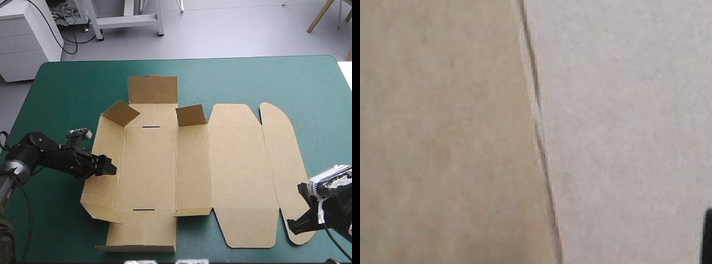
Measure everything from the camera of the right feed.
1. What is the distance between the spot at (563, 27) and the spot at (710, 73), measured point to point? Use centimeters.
That's roughly 5.2 cm.
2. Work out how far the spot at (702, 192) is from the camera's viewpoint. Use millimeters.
It's 197 mm away.
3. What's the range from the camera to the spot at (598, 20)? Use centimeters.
It's about 17.4 cm away.
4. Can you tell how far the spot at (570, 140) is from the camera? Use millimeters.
Around 175 mm.
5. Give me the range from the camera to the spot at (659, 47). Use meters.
0.183 m, roughly.
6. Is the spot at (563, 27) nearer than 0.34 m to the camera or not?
yep
